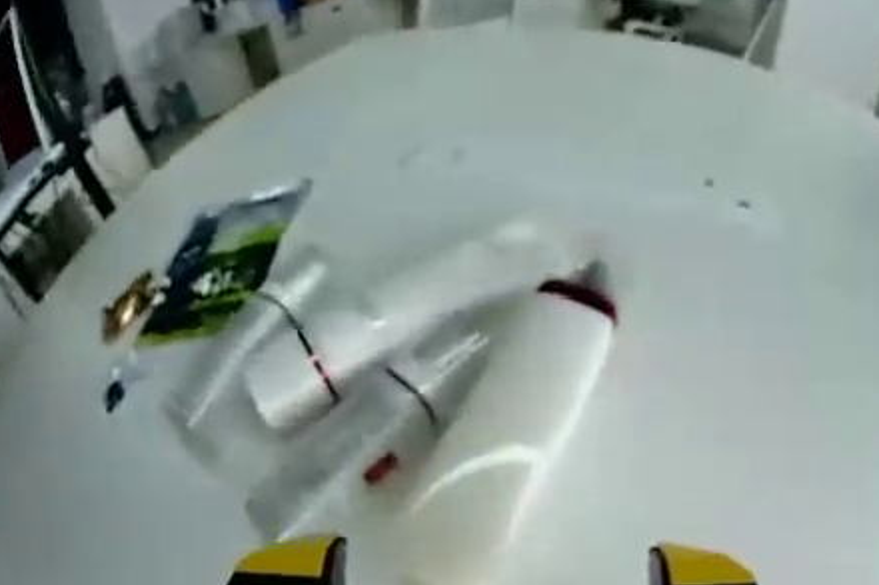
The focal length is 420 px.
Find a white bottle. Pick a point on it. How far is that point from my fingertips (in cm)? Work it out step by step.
Where the fingertips would meet: pixel (520, 522), depth ≈ 12.8 cm
White bottle: pixel (482, 478), depth ≈ 13.2 cm
Forward = object depth - fingertip depth = 13.2 - 12.8 = 0.4 cm
Right of the fingertips ≈ -1.2 cm
Down from the fingertips ≈ -1.4 cm
Total distance = √(forward² + right² + down²) = √(0.4² + (-1.2)² + (-1.4)²) = 1.9 cm
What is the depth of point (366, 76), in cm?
50.3
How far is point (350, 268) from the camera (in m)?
0.25
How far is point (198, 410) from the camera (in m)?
0.17
